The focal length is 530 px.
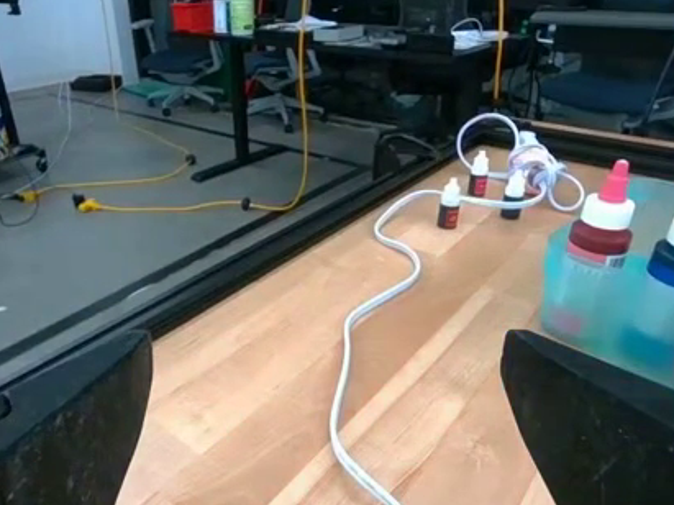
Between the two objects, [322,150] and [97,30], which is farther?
[97,30]

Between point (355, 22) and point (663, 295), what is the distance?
10.874 feet

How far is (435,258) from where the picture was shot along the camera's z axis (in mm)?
488

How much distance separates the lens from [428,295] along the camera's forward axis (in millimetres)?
432

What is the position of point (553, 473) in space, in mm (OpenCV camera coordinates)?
(37, 38, 93)

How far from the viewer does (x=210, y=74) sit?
12.615 feet

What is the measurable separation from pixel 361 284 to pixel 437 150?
12.12 inches

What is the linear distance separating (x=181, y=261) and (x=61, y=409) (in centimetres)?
204.6

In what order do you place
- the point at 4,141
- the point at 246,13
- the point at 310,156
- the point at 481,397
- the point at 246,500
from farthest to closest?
the point at 310,156 → the point at 4,141 → the point at 246,13 → the point at 481,397 → the point at 246,500

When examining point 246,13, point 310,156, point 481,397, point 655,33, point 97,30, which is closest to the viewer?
point 481,397

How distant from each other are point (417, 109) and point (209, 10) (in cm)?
154.5

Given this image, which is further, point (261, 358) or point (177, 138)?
point (177, 138)

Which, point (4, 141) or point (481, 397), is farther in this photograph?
point (4, 141)

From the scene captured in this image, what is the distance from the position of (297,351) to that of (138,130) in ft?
11.97

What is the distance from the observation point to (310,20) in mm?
2719

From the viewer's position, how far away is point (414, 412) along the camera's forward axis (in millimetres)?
319

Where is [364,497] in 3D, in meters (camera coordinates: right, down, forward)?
(0.014, 0.122, 0.264)

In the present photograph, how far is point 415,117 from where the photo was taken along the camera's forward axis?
11.710 feet

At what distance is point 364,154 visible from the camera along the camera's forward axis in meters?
3.33

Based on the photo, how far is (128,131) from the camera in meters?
3.57

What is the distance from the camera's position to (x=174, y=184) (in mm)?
2755

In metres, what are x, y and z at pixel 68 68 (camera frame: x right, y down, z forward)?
(-2.263, -1.557, 4.280)

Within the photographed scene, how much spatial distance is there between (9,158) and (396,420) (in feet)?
9.78
